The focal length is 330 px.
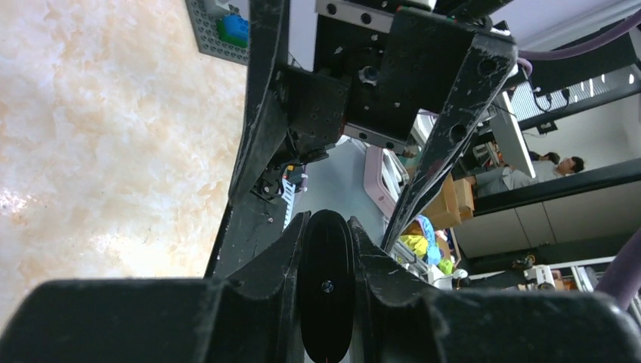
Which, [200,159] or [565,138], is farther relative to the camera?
[565,138]

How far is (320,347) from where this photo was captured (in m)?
0.094

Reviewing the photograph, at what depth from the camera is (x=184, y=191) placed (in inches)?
18.01

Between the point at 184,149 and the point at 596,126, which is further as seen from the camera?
the point at 596,126

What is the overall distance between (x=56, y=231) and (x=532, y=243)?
4.995m

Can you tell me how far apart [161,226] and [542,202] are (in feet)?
15.163

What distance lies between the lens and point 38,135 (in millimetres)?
334

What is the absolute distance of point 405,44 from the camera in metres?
0.172

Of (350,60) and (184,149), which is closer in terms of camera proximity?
(350,60)

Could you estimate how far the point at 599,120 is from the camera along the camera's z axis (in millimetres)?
4254

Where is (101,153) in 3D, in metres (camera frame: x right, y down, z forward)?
(-0.263, -0.033, 0.380)

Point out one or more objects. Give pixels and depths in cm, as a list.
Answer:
- remote (326,287): 9.2 cm

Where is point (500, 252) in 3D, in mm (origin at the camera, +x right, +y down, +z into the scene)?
(2401, 969, 4454)

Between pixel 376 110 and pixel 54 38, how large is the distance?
1.302 ft

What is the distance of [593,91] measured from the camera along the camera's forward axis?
14.565 feet

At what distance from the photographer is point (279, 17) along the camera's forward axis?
171mm

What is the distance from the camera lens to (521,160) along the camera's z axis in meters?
0.969

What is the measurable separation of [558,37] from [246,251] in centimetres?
78.6
